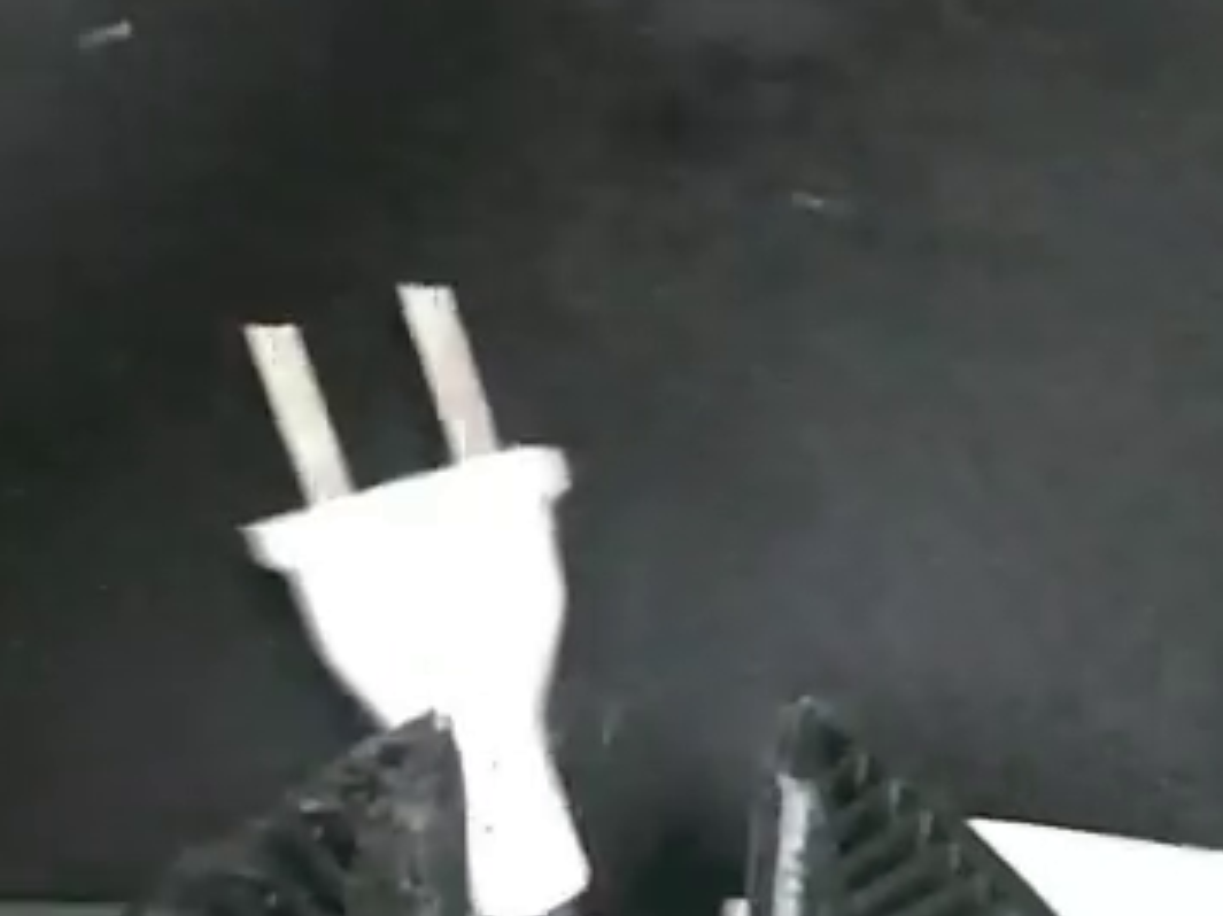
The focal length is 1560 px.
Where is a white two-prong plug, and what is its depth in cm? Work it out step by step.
Location: (422, 576)
Edge pixels: (329, 664), (552, 527)
Apparent size = √((552 − 329)² + (664 − 527)²) = 262 px
Actual size ≈ 2.3 cm
Distance from the camera = focal length × actual size ÷ apparent size = 1560 × 2.3 ÷ 262 = 13.7 cm
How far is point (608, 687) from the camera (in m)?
0.144
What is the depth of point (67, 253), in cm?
13.1
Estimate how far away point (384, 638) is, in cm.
13.6
